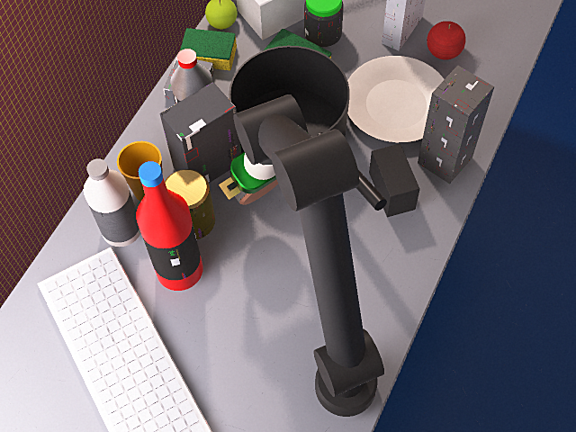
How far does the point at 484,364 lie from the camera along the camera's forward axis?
2.042 m

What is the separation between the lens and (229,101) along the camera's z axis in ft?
4.415

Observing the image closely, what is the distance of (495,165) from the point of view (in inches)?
91.11

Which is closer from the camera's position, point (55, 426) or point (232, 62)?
point (55, 426)

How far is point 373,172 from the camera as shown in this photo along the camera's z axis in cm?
143.5

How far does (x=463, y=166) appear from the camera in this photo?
1.453m

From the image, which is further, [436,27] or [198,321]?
[436,27]

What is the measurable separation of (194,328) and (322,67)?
0.499m

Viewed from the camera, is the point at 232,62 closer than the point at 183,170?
No

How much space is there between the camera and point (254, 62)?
1458mm

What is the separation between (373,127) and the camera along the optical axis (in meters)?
1.498

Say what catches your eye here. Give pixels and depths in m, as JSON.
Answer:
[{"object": "keyboard", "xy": [120, 349], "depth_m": 1.301}, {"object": "box", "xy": [202, 132], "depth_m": 1.335}]

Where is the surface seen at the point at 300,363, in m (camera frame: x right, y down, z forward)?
(0.019, 0.225, 1.303)

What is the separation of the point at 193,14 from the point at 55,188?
0.663m

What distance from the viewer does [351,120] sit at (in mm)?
1520

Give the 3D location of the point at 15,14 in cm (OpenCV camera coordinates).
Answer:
(-51.8, -38.3, 162.3)

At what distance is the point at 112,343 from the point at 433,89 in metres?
0.716

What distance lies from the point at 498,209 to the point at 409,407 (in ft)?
1.950
